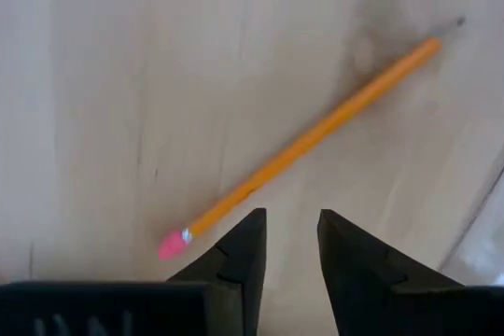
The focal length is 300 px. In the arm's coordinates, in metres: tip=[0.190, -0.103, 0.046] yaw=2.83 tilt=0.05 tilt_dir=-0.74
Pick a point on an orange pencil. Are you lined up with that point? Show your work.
Orange pencil: at (310, 140)
Where the gripper would land: (289, 172)
Error right in the image ≈ 0.010 m
Error up in the image ≈ 0.019 m
Image right, in the arm's axes = (cos(yaw), sin(yaw)) = (cos(2.83), sin(2.83)) = (-0.952, 0.307)
Image up, in the arm's axes = (-sin(yaw), cos(yaw)) = (-0.307, -0.952)
Move = error right * image right + error up * image up = 0.010 * (-0.952, 0.307) + 0.019 * (-0.307, -0.952) = (-0.015, -0.015) m
Target = tip + move = (0.190, -0.103) + (-0.015, -0.015) = (0.175, -0.118) m
Distance to move = sqrt((-0.015)^2 + (-0.015)^2) = 0.021 m
Lined up (within 0.02 m)? 0.021 >= 0.02, so no
